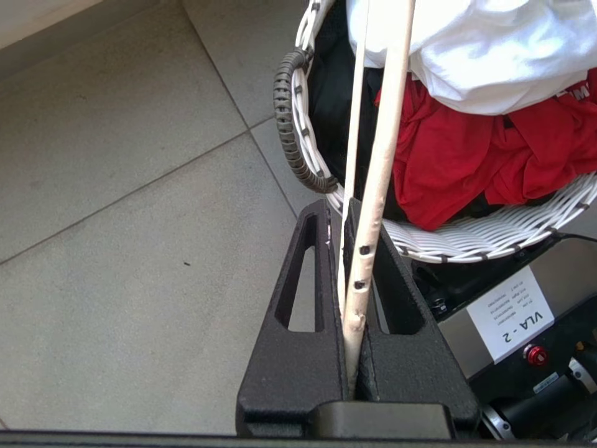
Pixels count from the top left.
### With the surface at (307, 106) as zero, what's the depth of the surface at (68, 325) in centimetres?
27.6

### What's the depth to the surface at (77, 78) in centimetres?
63.1

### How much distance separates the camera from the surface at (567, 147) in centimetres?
38.0

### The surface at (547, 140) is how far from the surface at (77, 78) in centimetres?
64.5

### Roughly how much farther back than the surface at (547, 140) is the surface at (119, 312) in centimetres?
30.1

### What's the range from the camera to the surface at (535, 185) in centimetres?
40.0

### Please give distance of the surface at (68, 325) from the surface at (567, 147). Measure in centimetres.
73.7

